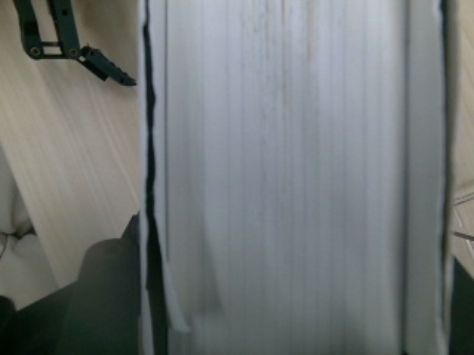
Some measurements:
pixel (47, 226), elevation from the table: 0.00 meters
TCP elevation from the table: 0.14 meters
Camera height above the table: 0.25 meters
